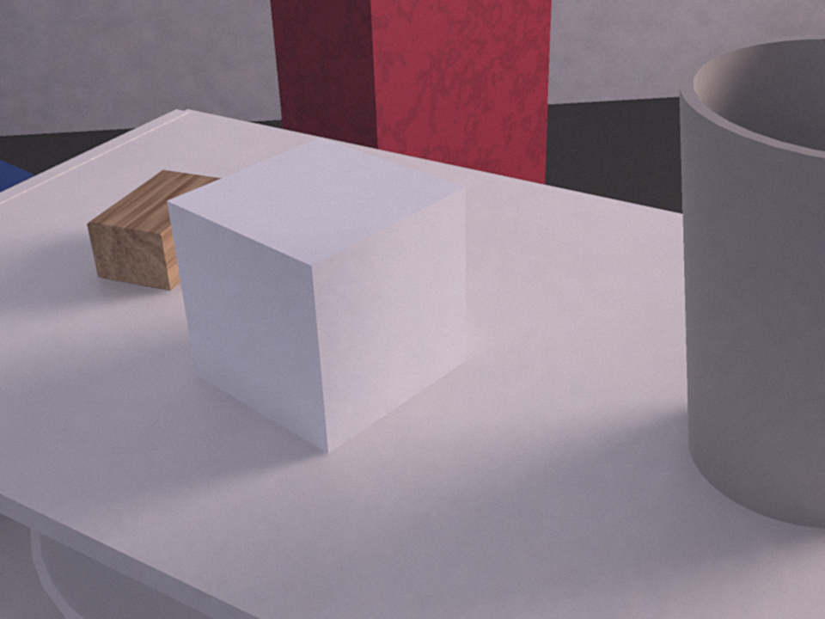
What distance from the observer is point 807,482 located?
0.24 metres

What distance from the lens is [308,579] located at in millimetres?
236

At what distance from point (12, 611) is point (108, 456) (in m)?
0.17

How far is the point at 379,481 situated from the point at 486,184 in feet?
0.59

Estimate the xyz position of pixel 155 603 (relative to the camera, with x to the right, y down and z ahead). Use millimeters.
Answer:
(-97, 111, 401)

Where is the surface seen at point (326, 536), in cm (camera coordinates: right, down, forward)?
(-2.0, 5.3, 24.7)

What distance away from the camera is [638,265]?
1.159 feet

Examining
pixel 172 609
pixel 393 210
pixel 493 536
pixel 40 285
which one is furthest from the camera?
pixel 172 609

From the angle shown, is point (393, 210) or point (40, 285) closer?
point (393, 210)

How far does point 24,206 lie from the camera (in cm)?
40.7

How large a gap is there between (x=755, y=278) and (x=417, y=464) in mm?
99

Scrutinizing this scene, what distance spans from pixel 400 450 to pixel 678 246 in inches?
5.63

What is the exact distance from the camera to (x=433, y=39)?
1.54 m

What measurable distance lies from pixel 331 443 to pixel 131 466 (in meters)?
0.05

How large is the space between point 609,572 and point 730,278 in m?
0.07

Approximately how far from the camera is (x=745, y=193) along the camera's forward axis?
0.21 meters

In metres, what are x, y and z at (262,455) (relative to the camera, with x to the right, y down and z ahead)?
(-0.039, 0.038, 0.273)

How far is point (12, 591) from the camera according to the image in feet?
1.37

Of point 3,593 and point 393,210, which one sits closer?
point 393,210

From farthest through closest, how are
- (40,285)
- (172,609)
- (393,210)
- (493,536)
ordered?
1. (172,609)
2. (40,285)
3. (393,210)
4. (493,536)

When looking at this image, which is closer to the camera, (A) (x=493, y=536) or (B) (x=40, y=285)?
(A) (x=493, y=536)

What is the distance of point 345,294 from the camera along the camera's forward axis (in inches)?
10.11

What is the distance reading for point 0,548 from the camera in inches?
17.27
